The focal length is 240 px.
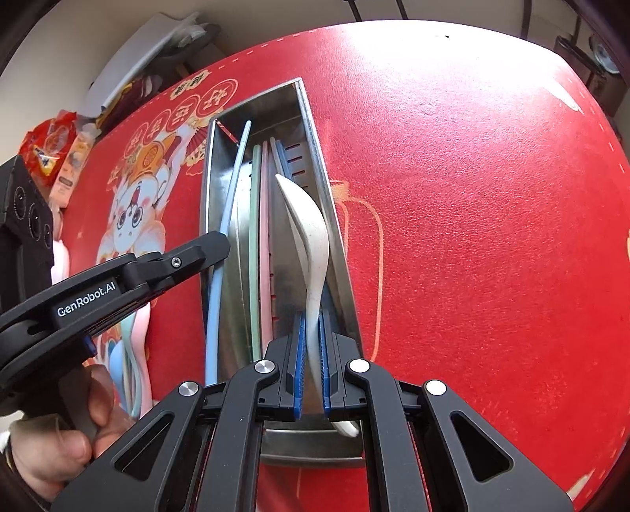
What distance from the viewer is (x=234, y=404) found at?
0.196 ft

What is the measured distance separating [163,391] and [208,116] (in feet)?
1.114

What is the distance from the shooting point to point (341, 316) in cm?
12.2

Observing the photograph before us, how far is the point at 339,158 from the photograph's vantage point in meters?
0.185

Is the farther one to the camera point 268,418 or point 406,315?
point 406,315

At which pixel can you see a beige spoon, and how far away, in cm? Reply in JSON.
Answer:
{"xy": [310, 232], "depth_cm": 11.2}

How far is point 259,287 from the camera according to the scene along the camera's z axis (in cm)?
17.6

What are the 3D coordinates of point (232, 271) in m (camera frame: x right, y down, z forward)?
(-0.058, 0.007, 0.177)

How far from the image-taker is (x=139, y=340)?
0.645 ft

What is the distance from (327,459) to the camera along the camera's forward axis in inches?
4.00

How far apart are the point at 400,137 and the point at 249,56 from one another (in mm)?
310

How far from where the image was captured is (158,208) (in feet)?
0.820

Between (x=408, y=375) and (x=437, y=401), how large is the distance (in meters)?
0.086

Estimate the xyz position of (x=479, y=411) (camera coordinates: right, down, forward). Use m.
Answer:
(0.114, 0.101, 0.111)

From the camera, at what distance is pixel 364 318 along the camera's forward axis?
15.3 cm

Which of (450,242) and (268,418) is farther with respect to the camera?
(450,242)

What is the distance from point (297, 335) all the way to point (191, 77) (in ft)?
1.686

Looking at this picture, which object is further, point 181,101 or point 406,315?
point 181,101
